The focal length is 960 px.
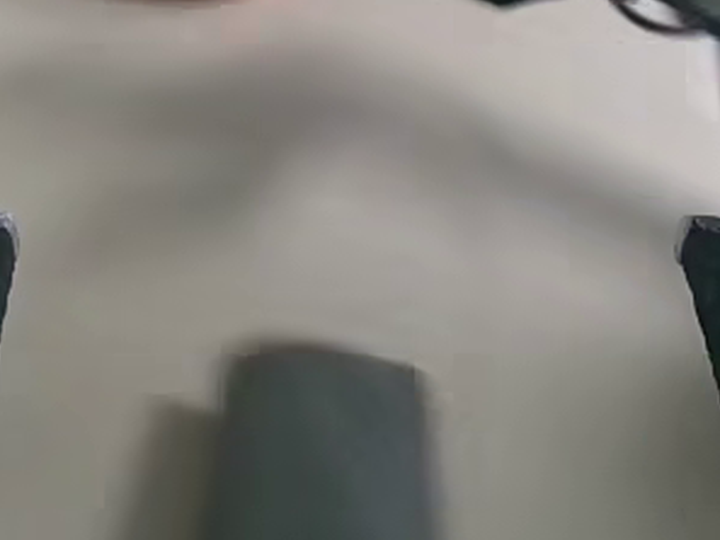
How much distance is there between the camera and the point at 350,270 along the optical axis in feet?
1.104

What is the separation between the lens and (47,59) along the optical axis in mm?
374

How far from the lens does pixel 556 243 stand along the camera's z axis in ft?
1.304

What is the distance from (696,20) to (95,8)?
0.256 metres

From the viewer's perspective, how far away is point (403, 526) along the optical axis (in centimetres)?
22.6

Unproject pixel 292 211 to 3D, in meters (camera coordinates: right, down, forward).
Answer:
(-0.025, -0.022, 0.352)

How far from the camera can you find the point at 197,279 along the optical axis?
0.996ft

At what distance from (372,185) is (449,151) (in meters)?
0.060

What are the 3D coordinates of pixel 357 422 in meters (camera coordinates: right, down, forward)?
(-0.001, 0.037, 0.244)

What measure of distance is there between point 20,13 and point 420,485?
0.916 feet

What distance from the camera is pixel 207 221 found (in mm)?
329

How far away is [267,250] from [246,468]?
11.3 centimetres

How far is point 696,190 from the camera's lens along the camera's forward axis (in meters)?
0.488

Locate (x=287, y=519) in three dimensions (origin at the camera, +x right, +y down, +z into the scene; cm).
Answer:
(-1.7, 5.5, 21.7)

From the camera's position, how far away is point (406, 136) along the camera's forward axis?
426mm

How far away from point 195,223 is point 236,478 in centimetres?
12.0

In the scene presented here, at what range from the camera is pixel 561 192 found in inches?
17.19

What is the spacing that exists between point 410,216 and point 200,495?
0.544 feet
